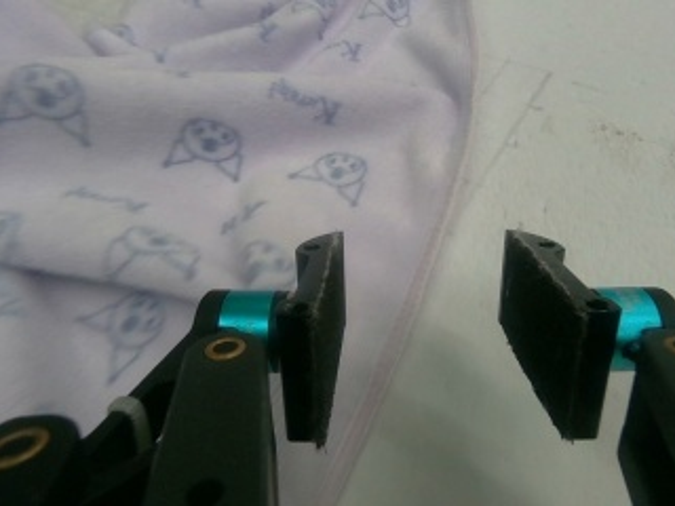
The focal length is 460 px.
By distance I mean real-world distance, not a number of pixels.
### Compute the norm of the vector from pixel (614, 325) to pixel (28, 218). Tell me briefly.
Just about 144 mm.

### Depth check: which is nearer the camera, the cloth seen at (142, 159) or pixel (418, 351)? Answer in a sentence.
Pixel (418, 351) is nearer the lens.

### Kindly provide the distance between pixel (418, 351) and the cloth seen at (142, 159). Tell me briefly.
~108 mm

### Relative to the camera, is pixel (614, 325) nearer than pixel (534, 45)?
Yes.

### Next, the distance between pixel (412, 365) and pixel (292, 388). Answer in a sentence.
That's roughly 63 mm.

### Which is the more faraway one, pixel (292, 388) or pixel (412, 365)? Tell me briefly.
Pixel (412, 365), by depth.

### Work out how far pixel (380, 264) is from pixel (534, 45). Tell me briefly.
Straight line: 133 mm.

